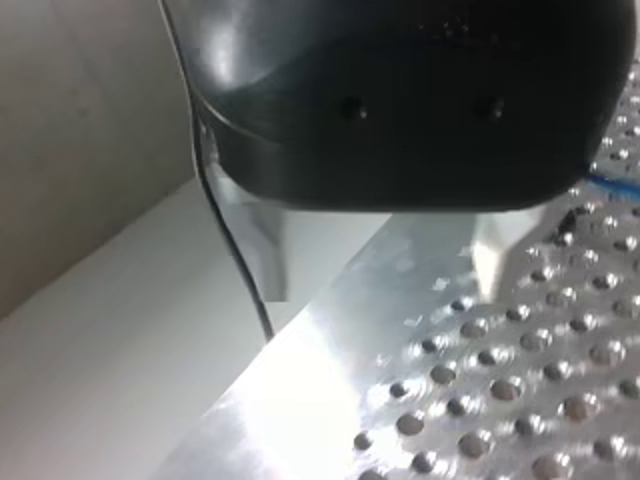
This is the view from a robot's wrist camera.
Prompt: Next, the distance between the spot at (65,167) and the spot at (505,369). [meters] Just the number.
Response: 2.491

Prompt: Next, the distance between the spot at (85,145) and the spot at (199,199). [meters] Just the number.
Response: 0.486

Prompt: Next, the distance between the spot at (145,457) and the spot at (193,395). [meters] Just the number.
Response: 0.170

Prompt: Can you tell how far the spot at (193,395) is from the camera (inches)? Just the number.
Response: 54.4

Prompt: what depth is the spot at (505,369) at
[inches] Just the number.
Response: 6.8

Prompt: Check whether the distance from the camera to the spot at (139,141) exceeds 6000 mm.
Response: no

